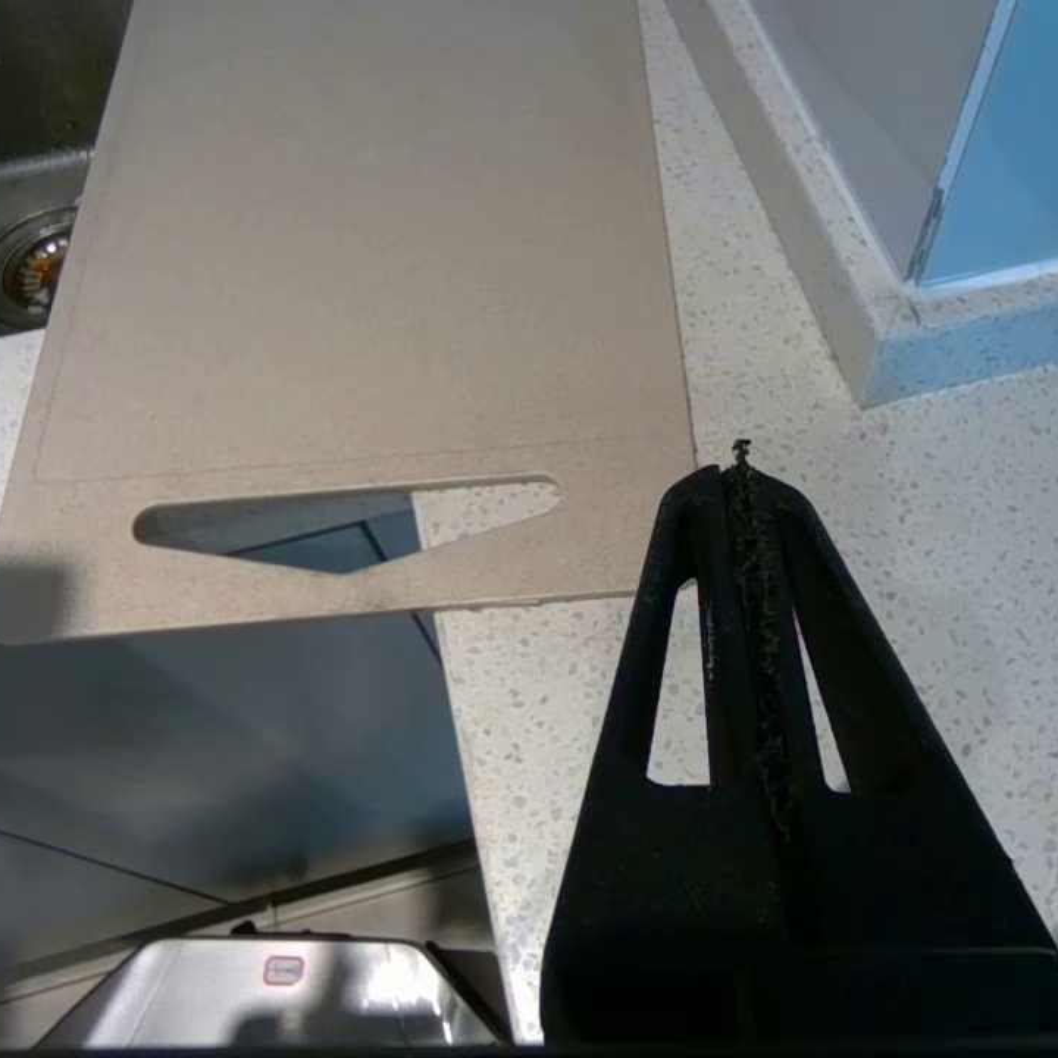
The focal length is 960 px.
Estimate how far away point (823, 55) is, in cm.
31.8
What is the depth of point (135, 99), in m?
0.429
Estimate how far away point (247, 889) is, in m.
0.910
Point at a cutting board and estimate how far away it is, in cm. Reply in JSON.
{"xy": [368, 318], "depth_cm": 37.0}
